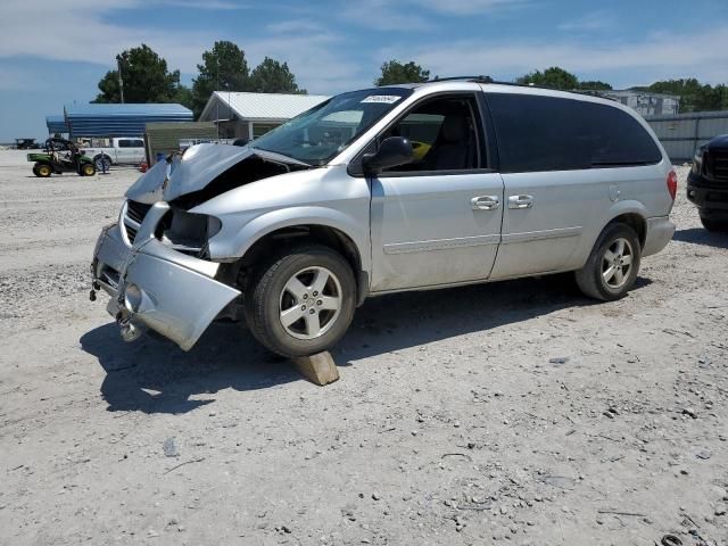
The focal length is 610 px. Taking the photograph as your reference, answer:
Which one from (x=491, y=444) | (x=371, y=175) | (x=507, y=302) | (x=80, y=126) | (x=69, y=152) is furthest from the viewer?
(x=80, y=126)

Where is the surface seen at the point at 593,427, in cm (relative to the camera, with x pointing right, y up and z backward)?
(130, -87, -346)

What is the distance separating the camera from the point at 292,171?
13.6 ft

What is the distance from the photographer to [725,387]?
396 cm

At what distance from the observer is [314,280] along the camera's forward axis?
406cm

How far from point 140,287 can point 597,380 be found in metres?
3.01

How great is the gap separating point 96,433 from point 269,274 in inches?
52.7

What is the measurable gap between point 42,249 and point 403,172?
6.34 meters

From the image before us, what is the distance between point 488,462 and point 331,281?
5.32 feet

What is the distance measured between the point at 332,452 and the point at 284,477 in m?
0.32

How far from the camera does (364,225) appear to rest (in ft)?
13.8

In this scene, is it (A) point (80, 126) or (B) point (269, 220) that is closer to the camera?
(B) point (269, 220)

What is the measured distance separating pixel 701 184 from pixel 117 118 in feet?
152

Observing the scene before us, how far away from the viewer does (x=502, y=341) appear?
15.8 ft

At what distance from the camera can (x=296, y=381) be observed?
13.3 feet

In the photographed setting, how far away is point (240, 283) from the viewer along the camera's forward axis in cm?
402

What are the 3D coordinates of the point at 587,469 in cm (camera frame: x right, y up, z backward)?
(111, -98, -304)

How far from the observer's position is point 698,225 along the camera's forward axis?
10320mm

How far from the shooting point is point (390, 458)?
10.3 feet

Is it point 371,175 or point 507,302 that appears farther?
point 507,302

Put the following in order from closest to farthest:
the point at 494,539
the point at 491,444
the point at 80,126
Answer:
1. the point at 494,539
2. the point at 491,444
3. the point at 80,126

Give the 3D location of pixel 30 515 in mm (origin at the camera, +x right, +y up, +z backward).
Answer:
(-1473, -1072, -2701)

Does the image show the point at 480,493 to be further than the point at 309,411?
No
